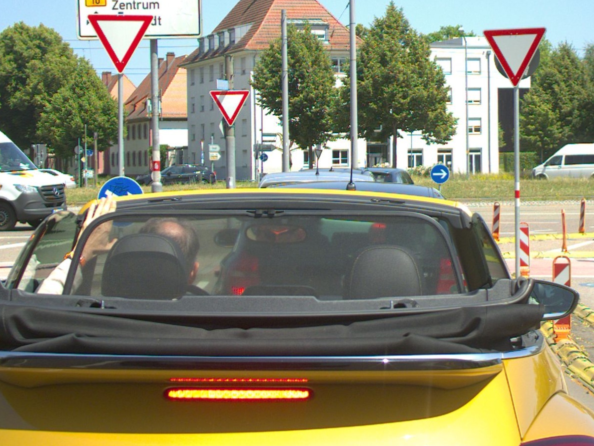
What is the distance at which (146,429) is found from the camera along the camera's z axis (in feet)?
11.4

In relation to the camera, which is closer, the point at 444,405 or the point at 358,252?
the point at 444,405

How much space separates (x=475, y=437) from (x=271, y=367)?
1.50ft

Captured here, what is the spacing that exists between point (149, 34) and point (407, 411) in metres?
18.2

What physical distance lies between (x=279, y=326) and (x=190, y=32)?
22030 millimetres

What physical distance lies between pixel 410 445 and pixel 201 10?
22.5 m

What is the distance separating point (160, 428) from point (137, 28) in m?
18.2

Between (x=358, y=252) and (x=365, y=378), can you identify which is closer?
(x=365, y=378)

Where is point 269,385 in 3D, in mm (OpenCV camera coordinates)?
(-56, 331, 3537)

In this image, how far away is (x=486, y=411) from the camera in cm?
357

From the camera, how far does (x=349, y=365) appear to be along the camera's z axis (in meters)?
3.67

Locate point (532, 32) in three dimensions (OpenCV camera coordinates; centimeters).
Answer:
(295, -236, 2132)

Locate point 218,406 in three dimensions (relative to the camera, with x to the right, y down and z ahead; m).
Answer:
(-0.15, 0.36, 3.39)

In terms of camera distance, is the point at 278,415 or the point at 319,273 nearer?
the point at 278,415

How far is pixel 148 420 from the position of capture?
345 centimetres

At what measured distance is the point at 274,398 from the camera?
334cm

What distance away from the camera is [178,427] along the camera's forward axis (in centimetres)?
347

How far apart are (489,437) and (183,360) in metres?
0.69

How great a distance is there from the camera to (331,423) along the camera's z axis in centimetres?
349

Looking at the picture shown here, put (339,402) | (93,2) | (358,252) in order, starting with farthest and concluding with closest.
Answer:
(93,2), (358,252), (339,402)

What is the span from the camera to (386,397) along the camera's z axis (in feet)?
10.9

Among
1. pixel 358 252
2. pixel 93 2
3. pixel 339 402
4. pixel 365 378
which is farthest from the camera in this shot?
pixel 93 2

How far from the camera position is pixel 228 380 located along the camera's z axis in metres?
3.64
